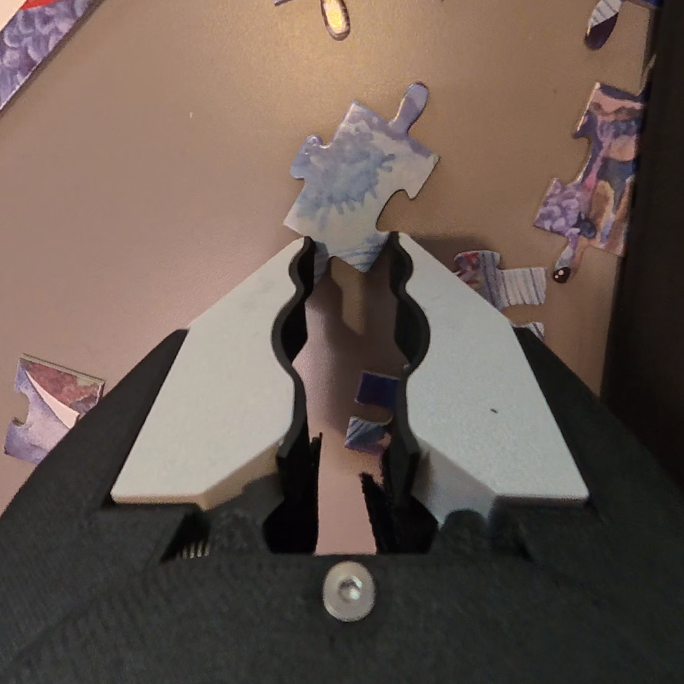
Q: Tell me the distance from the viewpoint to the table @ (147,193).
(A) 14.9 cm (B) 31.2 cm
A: (A)
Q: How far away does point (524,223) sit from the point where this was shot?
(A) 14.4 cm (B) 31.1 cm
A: (A)
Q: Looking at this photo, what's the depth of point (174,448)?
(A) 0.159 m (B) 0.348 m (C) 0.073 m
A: (C)
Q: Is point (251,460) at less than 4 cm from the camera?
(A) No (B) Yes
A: (A)
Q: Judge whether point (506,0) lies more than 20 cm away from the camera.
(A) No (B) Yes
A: (A)
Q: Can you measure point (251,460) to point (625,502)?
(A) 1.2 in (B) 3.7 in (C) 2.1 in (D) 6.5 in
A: (C)
